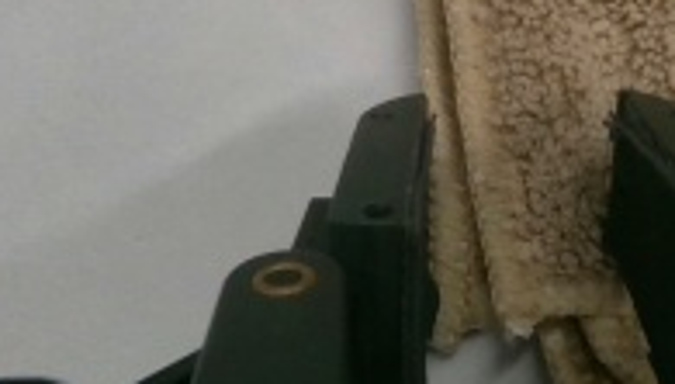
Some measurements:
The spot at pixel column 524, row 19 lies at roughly 10.1 cm from the camera.
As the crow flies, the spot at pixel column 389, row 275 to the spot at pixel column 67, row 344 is 5.2 cm.
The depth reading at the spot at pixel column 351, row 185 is 7.7 cm.
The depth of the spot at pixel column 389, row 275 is 7.1 cm.
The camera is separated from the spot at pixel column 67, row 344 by 10.4 cm.
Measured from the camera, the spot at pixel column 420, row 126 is 8.8 cm away.
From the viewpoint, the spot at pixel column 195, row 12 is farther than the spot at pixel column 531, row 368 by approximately 2.6 cm.
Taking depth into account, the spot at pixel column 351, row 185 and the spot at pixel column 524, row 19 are 4.1 cm apart.
